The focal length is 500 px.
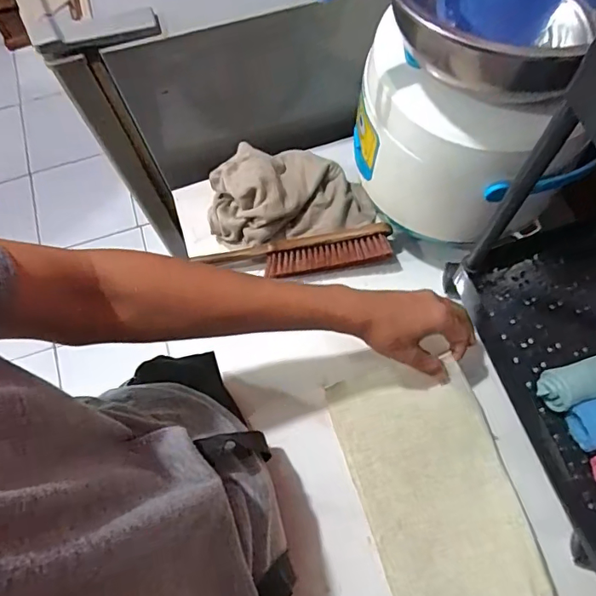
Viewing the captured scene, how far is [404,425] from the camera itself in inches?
20.34

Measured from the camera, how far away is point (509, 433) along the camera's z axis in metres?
0.544

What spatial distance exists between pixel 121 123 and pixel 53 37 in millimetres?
126

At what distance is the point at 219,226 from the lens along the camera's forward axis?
1.975 ft

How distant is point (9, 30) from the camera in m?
1.773

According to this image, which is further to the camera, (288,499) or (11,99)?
(11,99)

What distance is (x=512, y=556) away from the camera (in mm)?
459

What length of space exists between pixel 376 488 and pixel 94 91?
51.4 cm

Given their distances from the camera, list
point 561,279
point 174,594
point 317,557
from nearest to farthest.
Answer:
point 174,594 < point 317,557 < point 561,279

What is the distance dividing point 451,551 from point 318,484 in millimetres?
145

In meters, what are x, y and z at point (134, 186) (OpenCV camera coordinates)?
(-0.220, -0.150, 0.681)

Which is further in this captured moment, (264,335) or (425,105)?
(264,335)

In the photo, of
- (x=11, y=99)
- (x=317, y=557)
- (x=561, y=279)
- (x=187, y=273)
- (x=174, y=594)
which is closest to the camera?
(x=174, y=594)

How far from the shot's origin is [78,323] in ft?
1.142

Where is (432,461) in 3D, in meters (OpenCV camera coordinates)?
(0.139, 0.169, 0.505)

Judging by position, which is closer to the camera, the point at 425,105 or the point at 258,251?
the point at 425,105

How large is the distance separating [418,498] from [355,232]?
29.6 cm

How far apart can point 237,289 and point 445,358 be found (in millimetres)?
223

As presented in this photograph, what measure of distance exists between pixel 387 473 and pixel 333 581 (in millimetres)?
117

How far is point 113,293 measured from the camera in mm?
350

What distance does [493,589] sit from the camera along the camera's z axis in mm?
453

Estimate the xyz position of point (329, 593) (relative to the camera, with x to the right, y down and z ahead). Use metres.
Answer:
(0.031, 0.289, 0.478)

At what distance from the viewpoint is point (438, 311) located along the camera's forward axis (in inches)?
17.88
